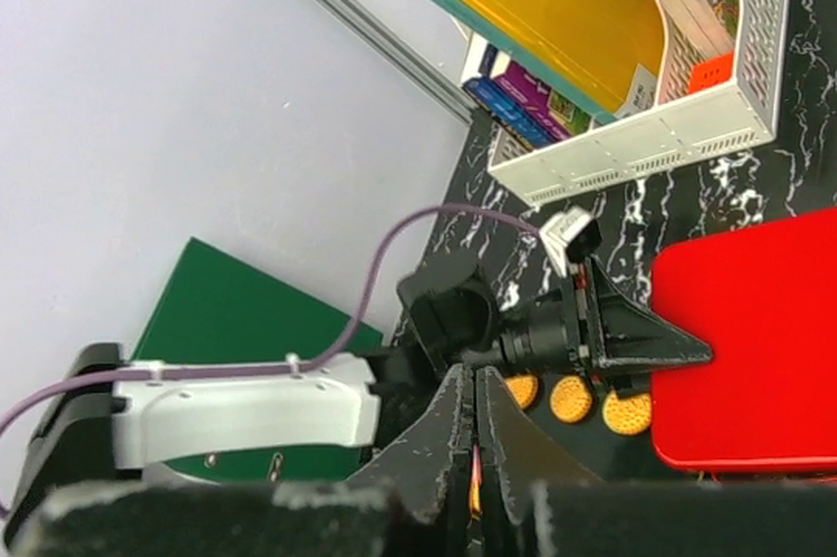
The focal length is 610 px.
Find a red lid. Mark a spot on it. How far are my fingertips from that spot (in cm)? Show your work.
Where the fingertips would meet: at (475, 381), depth ≈ 14.9 cm
Red lid: at (811, 307), depth ≈ 41.7 cm
Forward = object depth − fingertip depth = 41.7 − 14.9 = 26.8 cm
Right of the fingertips ≈ 23.0 cm
Down from the fingertips ≈ -1.6 cm
Straight-line distance = √(forward² + right² + down²) = √(26.8² + 23.0² + (-1.6)²) = 35.4 cm
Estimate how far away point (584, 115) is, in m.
0.68
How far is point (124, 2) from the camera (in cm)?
75.0
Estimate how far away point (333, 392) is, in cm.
45.5
